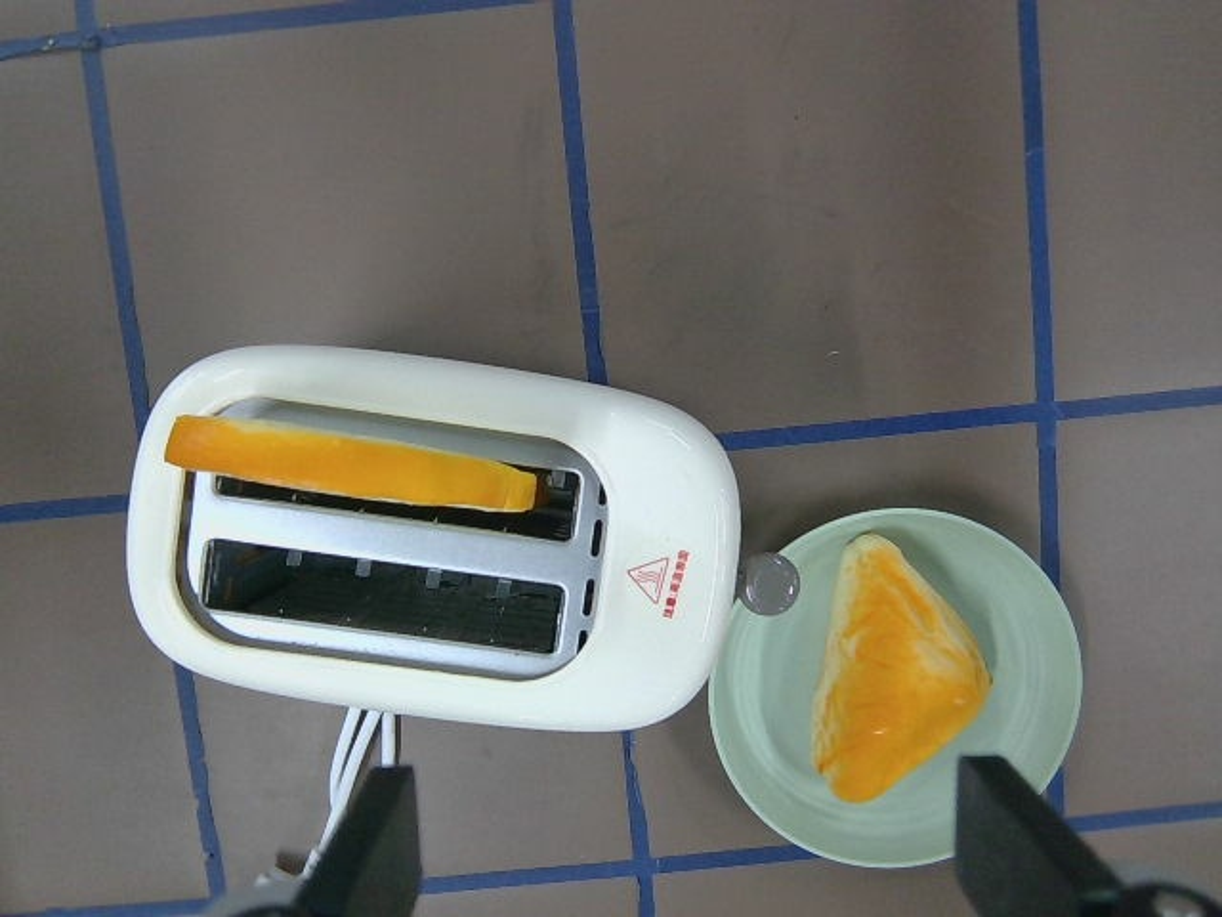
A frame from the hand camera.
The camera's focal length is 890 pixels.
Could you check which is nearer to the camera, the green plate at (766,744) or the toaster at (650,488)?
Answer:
That's the toaster.
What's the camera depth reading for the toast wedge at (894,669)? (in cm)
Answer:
It's about 44.3 centimetres away.
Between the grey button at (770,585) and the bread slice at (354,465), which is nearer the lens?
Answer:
It's the bread slice.
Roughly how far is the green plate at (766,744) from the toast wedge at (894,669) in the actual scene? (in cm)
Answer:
Just about 9.1 centimetres.
